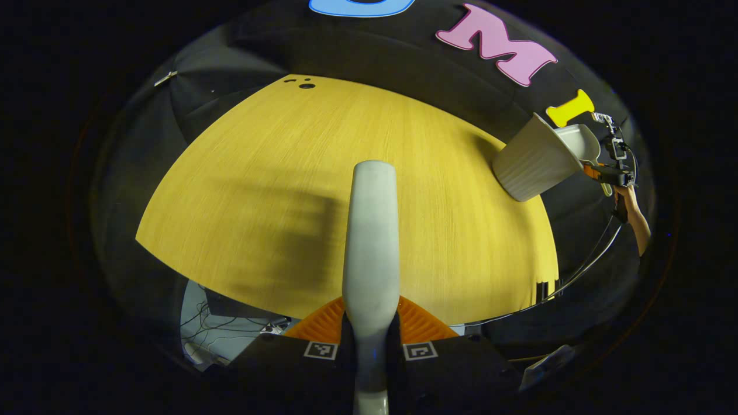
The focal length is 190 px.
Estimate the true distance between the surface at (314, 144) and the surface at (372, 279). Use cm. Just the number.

33

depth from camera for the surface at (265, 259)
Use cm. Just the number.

22

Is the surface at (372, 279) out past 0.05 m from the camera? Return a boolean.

True

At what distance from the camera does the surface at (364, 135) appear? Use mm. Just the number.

399

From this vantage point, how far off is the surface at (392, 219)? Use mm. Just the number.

130

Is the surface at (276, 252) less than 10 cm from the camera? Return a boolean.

False

